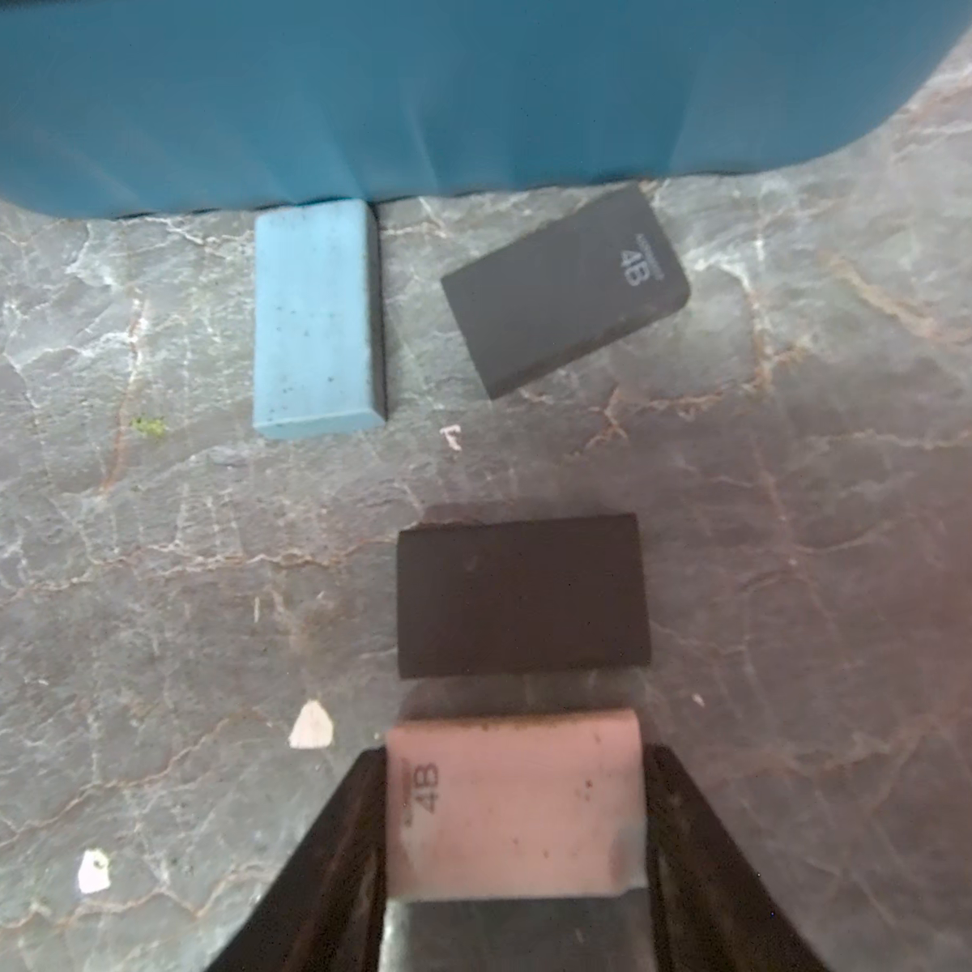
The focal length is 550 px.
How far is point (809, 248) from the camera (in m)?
0.113
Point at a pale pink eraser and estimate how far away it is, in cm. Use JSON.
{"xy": [513, 798], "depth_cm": 8.9}
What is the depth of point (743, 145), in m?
0.103
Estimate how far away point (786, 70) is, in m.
0.084
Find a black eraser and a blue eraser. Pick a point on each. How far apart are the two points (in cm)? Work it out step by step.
Black eraser: at (589, 278), depth ≈ 10.6 cm
Blue eraser: at (319, 376), depth ≈ 10.8 cm
Gap in the image plane ≈ 5.6 cm
Depth gap = 10.8 - 10.6 = 0.2 cm
Distance = √(gap in the image plane² + depth gap²) = √(5.6² + 0.2²) = 5.6 cm
